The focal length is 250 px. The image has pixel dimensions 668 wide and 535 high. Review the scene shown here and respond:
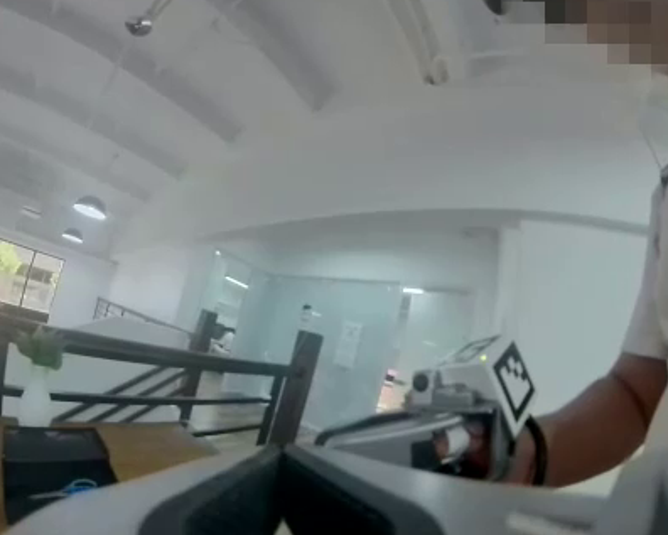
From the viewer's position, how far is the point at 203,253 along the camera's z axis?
379.1 centimetres

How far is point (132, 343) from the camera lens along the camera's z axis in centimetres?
74.2

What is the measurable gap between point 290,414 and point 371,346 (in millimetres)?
2170

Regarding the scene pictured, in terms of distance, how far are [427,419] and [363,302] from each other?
3.87 m

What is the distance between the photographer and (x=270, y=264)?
4993mm

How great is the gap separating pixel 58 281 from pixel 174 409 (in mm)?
5511

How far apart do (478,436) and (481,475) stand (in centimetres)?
3.4

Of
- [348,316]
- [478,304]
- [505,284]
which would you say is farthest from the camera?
[348,316]

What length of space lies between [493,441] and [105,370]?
267.4cm

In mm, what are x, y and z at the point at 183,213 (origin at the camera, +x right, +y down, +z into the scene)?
(-2308, -947, 3609)

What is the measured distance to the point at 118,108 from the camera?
2.83 m

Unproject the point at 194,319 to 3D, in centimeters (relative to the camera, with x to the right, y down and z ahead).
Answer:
(-218.4, 77.5, 357.0)

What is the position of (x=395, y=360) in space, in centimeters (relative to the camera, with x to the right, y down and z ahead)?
(95.4, 134.4, 367.7)

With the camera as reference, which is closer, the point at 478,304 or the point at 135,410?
the point at 135,410

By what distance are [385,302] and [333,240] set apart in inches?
57.09

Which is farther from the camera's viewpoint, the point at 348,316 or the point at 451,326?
the point at 348,316

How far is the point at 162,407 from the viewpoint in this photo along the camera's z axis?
2076 mm

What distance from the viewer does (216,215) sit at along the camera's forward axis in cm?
305.1

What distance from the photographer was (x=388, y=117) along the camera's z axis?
2239mm

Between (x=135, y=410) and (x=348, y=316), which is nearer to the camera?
(x=135, y=410)

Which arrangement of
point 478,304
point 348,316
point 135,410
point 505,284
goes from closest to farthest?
1. point 135,410
2. point 505,284
3. point 478,304
4. point 348,316

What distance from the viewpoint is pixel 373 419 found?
195mm

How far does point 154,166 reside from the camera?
3861mm
